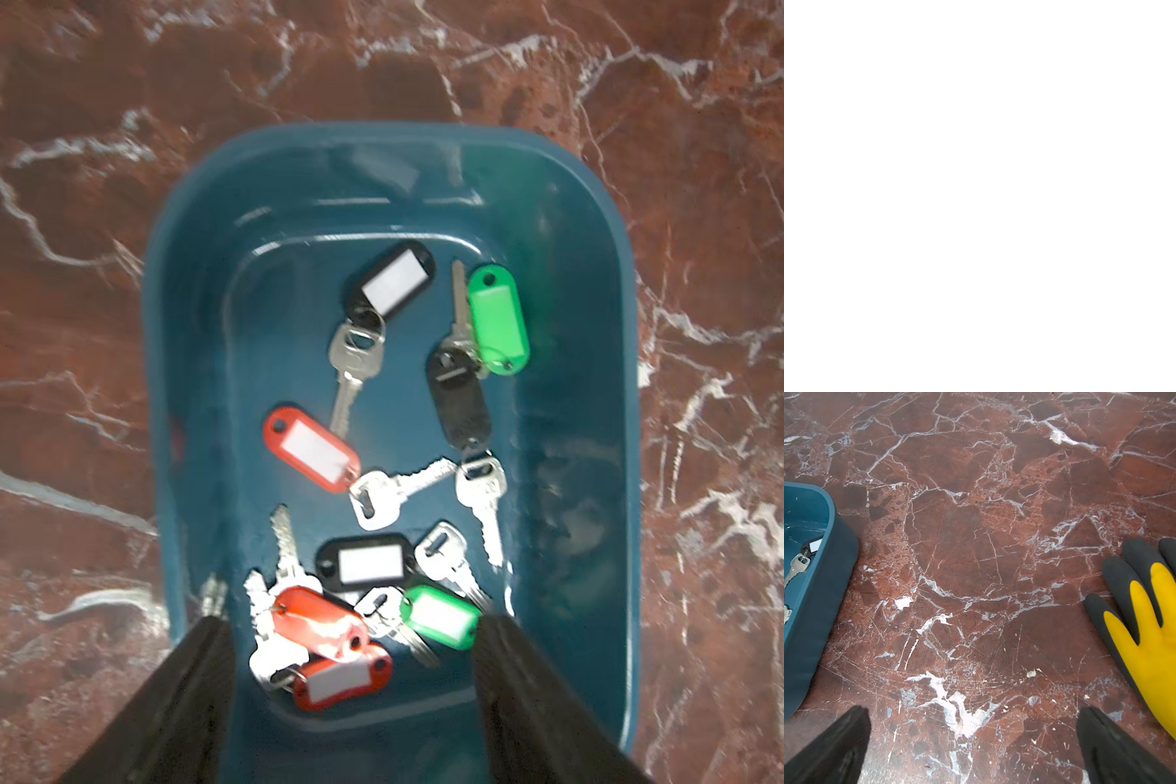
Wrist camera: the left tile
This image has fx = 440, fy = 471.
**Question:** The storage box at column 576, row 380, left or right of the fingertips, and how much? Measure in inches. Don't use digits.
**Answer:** four inches to the right

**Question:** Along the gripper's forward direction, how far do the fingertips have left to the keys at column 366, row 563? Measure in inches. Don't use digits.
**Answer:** four inches

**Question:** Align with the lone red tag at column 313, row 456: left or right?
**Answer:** left

